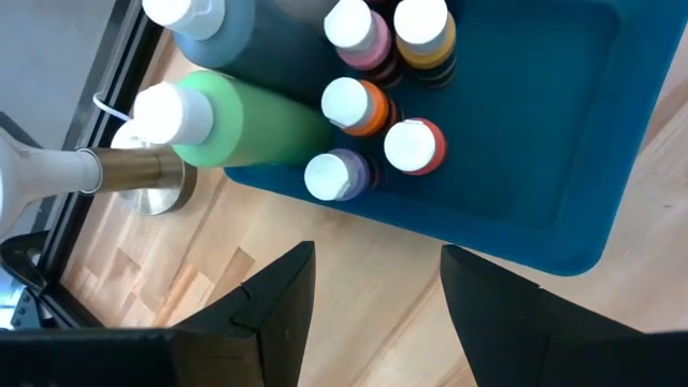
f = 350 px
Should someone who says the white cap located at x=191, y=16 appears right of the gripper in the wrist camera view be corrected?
yes
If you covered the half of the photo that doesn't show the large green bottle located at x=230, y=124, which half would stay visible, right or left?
left
